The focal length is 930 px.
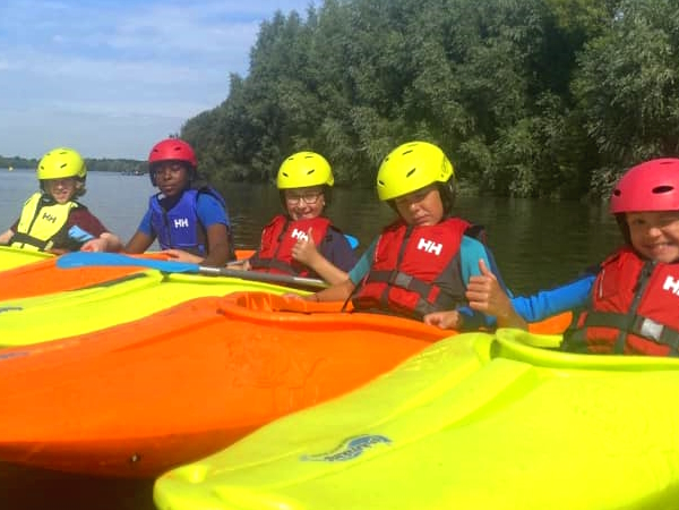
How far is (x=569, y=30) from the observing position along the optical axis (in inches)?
1192

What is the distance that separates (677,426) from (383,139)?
2920cm

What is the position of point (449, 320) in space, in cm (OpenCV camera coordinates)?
(55, 32, 462)

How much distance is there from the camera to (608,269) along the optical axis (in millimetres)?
4156

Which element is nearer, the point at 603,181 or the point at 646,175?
the point at 646,175

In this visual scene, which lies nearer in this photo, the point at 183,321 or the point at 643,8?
the point at 183,321

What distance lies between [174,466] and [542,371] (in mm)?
1648

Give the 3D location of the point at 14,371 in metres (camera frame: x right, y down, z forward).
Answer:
(-1.41, 0.50, 4.01)

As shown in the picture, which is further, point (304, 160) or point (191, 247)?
point (191, 247)

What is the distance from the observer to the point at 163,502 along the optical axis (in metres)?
2.52

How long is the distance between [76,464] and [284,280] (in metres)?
2.79

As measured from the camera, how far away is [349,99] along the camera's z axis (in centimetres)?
3619

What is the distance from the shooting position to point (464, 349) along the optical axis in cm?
379

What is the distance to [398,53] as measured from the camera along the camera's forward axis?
107 feet

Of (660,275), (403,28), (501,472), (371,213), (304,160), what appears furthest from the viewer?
(403,28)

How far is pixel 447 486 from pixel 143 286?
392 centimetres

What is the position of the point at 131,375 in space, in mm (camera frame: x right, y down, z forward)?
(-930, 540, 4157)

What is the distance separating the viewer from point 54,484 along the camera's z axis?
414cm

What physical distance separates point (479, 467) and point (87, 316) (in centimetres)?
365

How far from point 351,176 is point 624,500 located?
3258 cm

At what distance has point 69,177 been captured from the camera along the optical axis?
8229 mm

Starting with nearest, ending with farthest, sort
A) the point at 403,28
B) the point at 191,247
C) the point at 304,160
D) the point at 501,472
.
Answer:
1. the point at 501,472
2. the point at 304,160
3. the point at 191,247
4. the point at 403,28

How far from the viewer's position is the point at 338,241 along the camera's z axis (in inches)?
254
